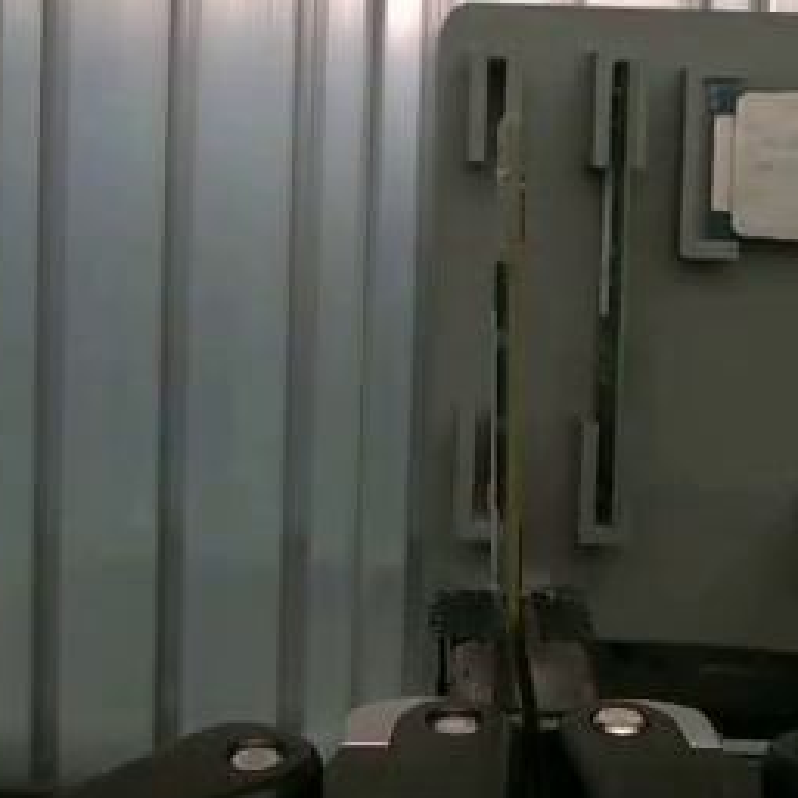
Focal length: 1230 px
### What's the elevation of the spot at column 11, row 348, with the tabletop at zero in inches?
0.0 inches.

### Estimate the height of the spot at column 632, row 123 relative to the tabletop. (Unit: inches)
1.3 inches.

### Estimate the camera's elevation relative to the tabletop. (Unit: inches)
15.1 inches.

